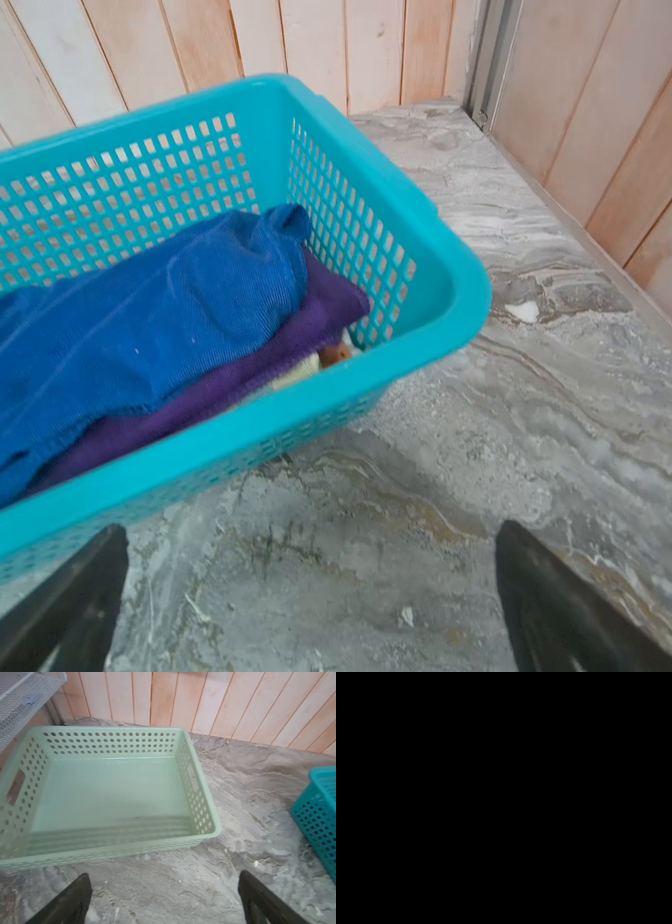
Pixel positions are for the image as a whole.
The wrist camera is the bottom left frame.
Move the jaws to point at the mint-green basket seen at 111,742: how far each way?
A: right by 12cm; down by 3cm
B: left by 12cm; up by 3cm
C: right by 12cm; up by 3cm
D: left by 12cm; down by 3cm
B
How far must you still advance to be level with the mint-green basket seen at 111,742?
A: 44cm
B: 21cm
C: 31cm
C
